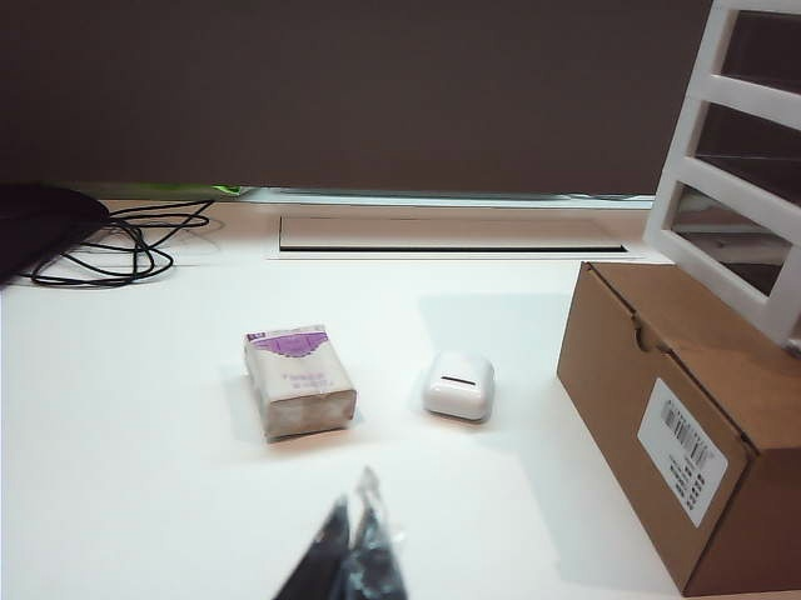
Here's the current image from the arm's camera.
The z-distance from the camera to the white-and-purple block is 33.5 cm.
The real-world width of the white-and-purple block is close to 5.5 cm.
